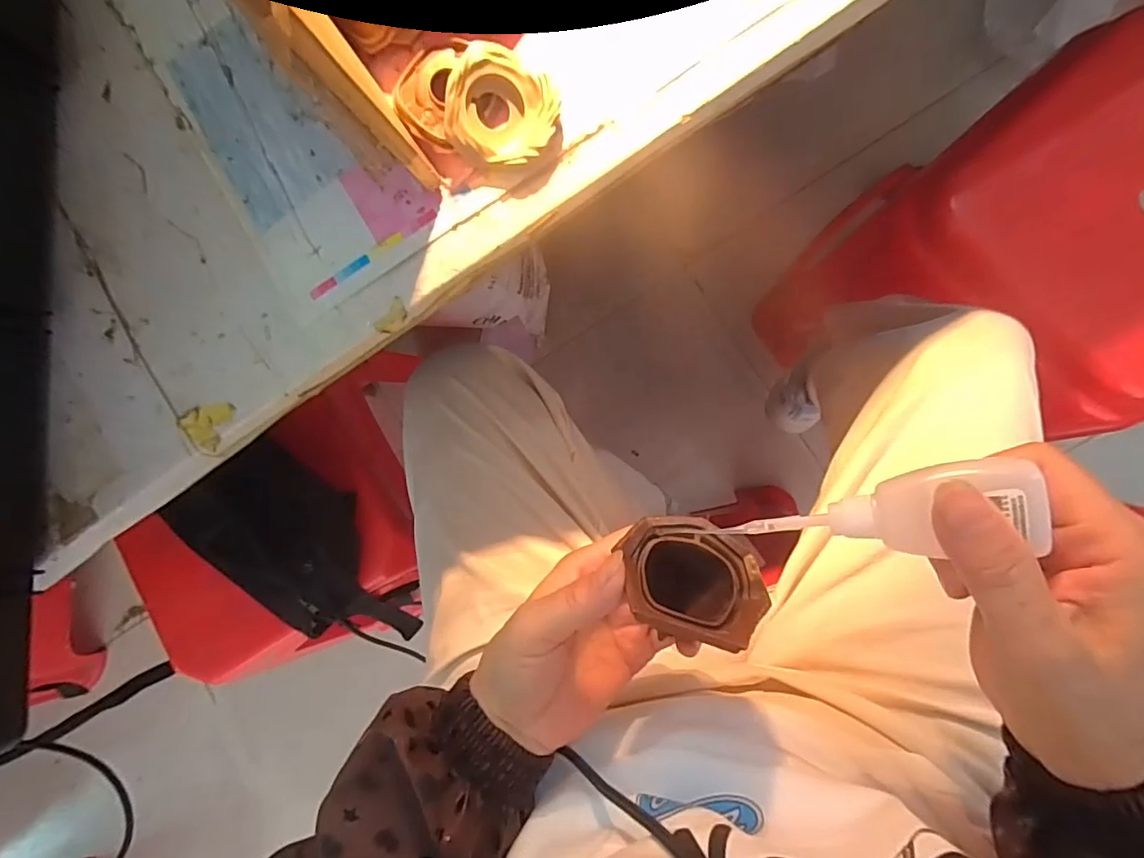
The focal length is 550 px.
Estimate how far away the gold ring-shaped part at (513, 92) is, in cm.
25.0
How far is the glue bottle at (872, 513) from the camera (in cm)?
20.6
